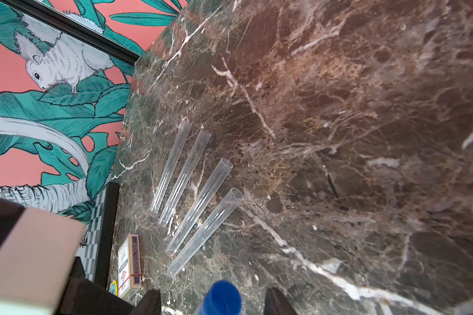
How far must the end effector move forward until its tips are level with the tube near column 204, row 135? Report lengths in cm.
Around 20.4 centimetres forward.

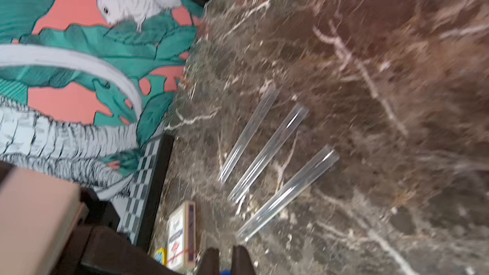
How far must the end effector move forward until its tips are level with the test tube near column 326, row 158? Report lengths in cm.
Around 12.9 centimetres forward.

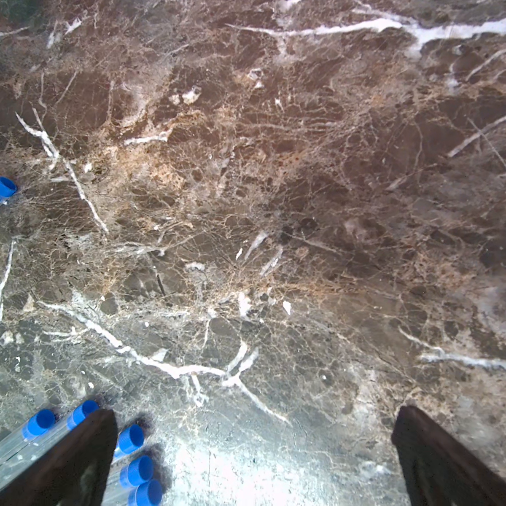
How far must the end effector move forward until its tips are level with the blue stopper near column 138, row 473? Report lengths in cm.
Around 5.0 centimetres forward.

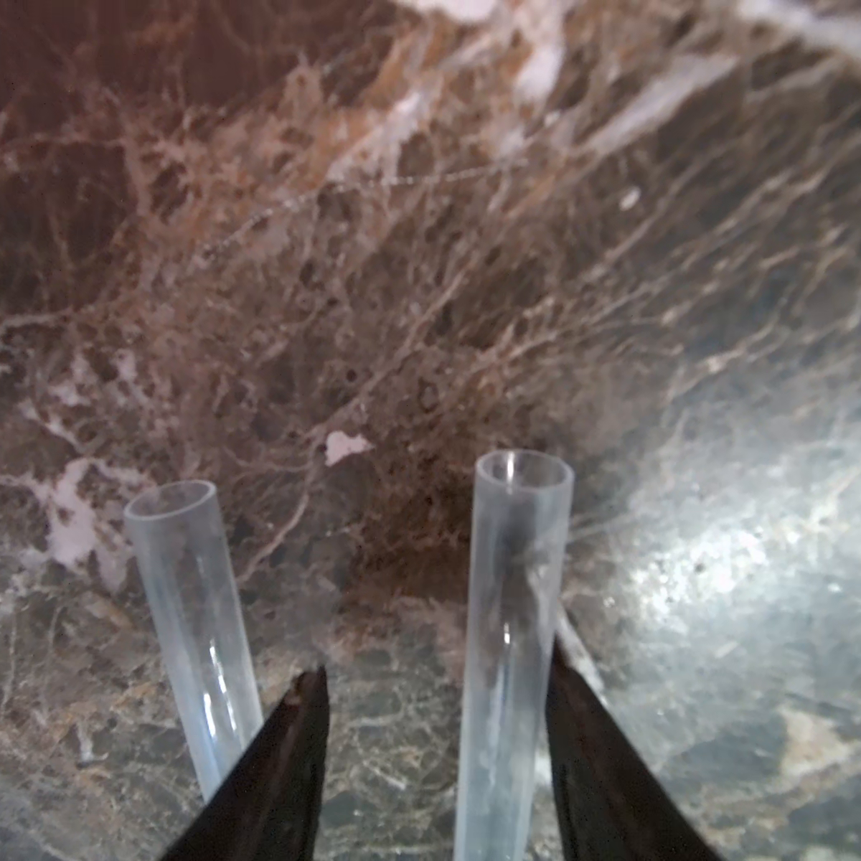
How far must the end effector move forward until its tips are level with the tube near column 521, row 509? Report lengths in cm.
Around 0.7 centimetres forward.

